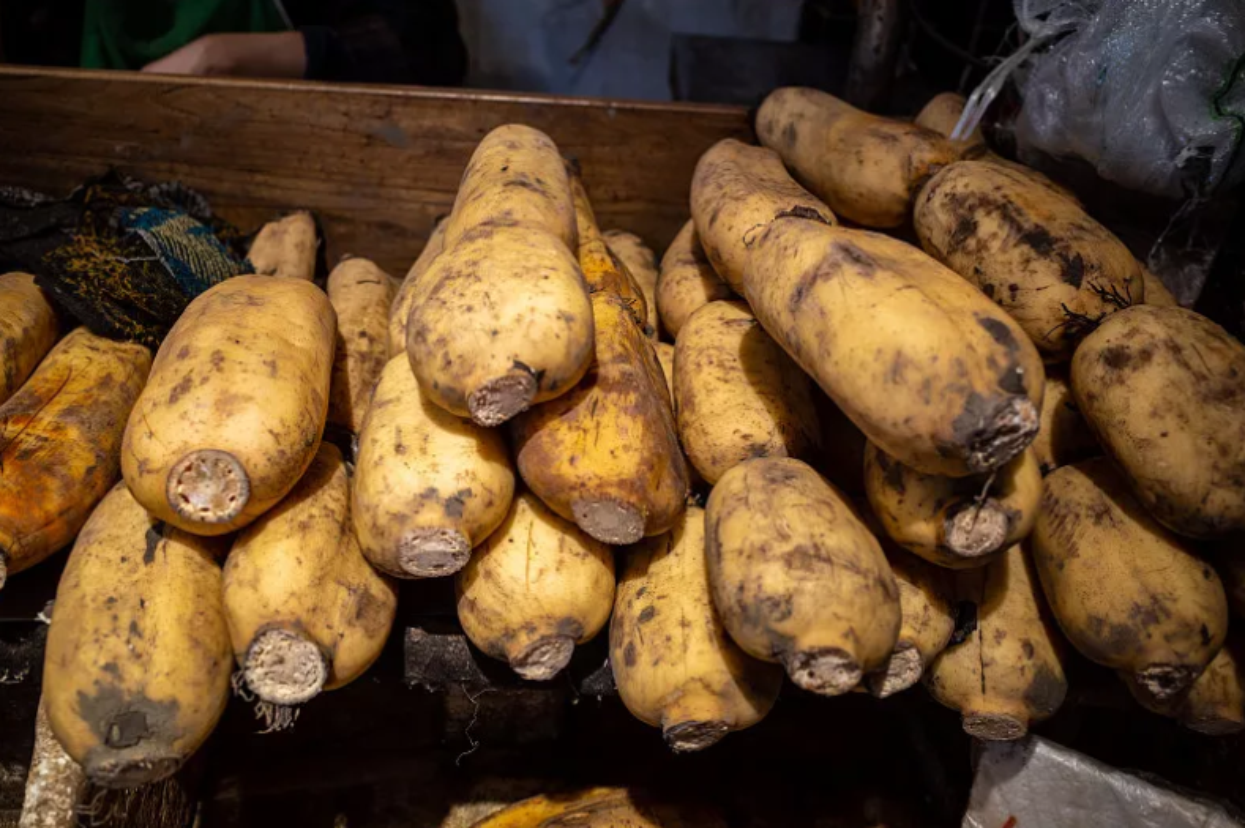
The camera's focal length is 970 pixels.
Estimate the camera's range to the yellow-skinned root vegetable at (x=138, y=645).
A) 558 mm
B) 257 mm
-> A) 558 mm
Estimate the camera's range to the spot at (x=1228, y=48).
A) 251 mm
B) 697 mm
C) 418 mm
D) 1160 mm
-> B) 697 mm
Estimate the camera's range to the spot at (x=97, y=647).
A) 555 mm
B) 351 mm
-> A) 555 mm
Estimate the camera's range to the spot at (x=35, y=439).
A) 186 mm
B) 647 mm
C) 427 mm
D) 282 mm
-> B) 647 mm
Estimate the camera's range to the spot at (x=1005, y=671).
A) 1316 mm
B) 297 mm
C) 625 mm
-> C) 625 mm
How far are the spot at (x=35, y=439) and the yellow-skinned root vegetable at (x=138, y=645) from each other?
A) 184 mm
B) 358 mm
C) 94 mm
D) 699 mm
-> A) 184 mm
